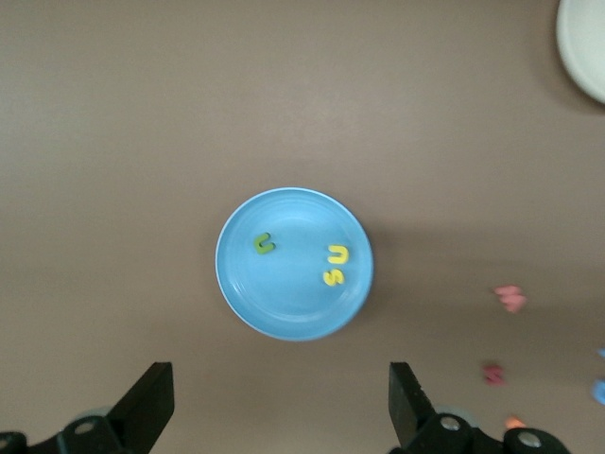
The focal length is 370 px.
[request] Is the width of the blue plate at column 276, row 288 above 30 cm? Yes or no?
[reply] No
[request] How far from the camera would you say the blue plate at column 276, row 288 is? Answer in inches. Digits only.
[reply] 19.1
